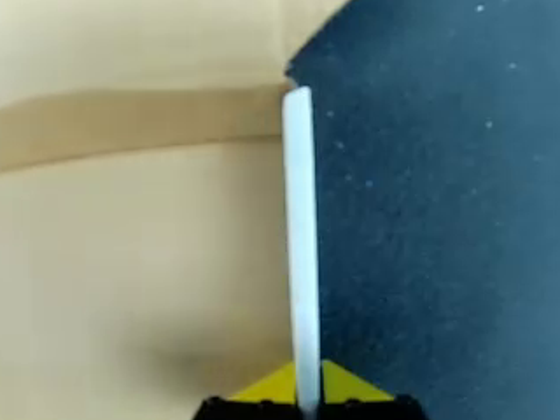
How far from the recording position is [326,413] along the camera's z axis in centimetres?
7.1

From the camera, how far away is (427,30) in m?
0.106

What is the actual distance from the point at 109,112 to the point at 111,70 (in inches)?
0.84

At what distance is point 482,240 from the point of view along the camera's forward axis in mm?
106

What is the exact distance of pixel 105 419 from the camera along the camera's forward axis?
10.4 centimetres

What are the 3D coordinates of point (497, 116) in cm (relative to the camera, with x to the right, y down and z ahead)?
(7.3, -3.2, 10.5)

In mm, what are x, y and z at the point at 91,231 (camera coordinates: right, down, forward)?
(-56, 6, 99)

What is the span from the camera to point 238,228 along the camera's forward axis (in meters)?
0.098

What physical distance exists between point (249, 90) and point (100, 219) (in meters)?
0.059

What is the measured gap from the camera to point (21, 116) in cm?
10.0

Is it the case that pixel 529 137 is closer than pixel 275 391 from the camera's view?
No

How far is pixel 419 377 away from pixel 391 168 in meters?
0.070

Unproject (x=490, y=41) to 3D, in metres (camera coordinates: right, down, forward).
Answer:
(0.074, -0.061, 0.105)

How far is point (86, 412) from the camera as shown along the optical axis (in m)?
0.104

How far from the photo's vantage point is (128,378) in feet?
0.337

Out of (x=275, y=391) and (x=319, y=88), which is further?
(x=319, y=88)

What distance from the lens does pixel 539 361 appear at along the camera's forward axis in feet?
0.348

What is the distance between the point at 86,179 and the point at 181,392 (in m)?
0.072

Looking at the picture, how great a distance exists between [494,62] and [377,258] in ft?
0.265

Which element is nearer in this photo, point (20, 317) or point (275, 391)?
point (275, 391)

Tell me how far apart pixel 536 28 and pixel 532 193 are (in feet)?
0.218
